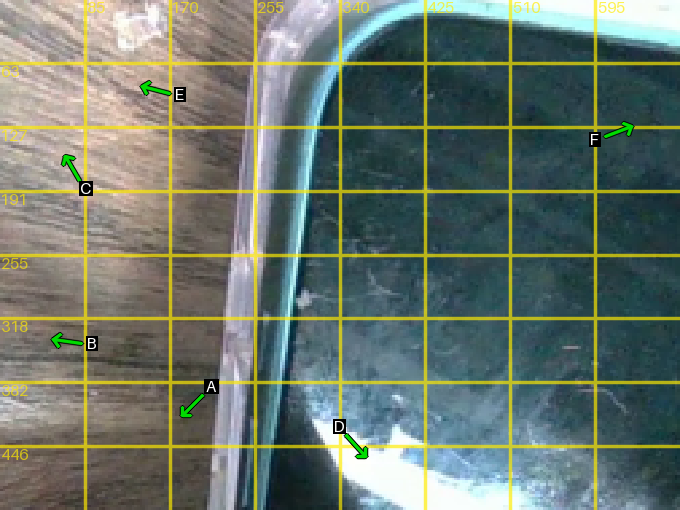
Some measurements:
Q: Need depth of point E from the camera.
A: 7.2 cm
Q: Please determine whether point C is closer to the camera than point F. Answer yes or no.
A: Yes
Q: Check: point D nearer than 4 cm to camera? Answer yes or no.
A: No
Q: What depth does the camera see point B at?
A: 7.1 cm
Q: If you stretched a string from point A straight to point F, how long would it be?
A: 5.9 cm
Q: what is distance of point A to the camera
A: 8.9 cm
